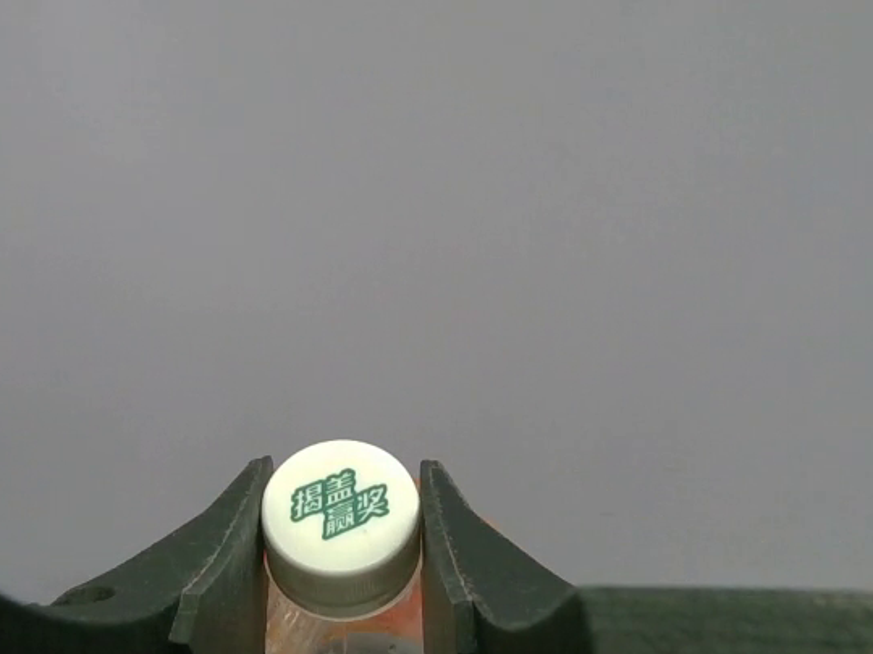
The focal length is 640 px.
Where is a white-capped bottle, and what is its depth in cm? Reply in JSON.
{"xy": [332, 557], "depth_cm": 11.1}
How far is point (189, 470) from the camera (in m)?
0.517
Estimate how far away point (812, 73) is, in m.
0.423
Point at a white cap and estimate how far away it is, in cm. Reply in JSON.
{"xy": [338, 501], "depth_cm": 11.9}
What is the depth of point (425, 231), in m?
0.469
